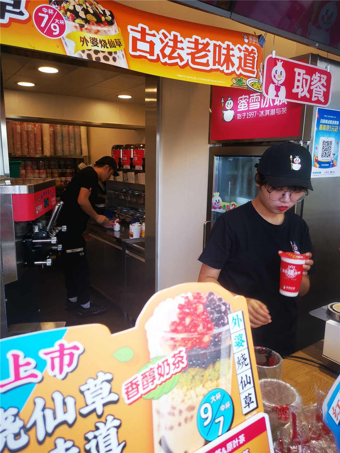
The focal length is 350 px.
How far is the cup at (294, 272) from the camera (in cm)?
115.0
